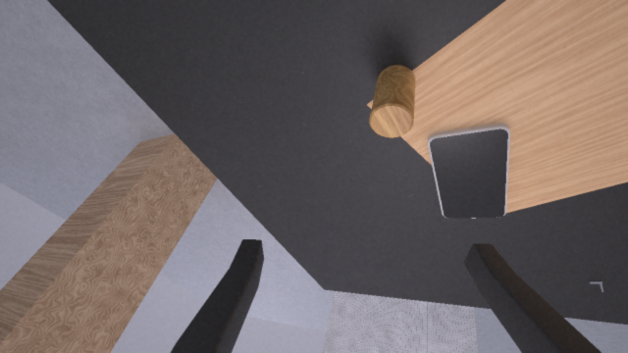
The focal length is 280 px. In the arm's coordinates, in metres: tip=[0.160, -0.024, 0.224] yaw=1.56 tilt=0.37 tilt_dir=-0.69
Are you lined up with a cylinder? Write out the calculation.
Cylinder: pixel (393, 102)
Where the gripper would land: (394, 57)
Error right in the image ≈ 0.006 m
Error up in the image ≈ -0.005 m
Image right, in the arm's axes = (cos(yaw), sin(yaw)) = (cos(1.56), sin(1.56)) = (0.011, 1.000)
Image up, in the arm's axes = (-sin(yaw), cos(yaw)) = (-1.000, 0.011)
Move = error right * image right + error up * image up = 0.006 * (0.011, 1.000) + (-0.005) * (-1.000, 0.011) = (0.005, 0.006) m
New position = tip + move = (0.160, -0.024) + (0.005, 0.006) = (0.165, -0.018) m
Distance to move = sqrt(0.005^2 + 0.006^2) = 0.008 m
Lined up (within 0.02 m)? 0.008 < 0.02, so yes
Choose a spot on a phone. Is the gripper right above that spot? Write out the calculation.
Phone: pixel (471, 171)
Where the gripper would land: (394, 57)
Error right in the image ≈ 0.111 m
Error up in the image ≈ -0.112 m
Image right, in the arm's axes = (cos(yaw), sin(yaw)) = (cos(1.56), sin(1.56)) = (0.011, 1.000)
Image up, in the arm's axes = (-sin(yaw), cos(yaw)) = (-1.000, 0.011)
Move = error right * image right + error up * image up = 0.111 * (0.011, 1.000) + (-0.112) * (-1.000, 0.011) = (0.113, 0.110) m
New position = tip + move = (0.160, -0.024) + (0.113, 0.110) = (0.273, 0.086) m
Distance to move = sqrt(0.113^2 + 0.110^2) = 0.158 m
Lined up (within 0.02 m)? 0.158 >= 0.02, so no
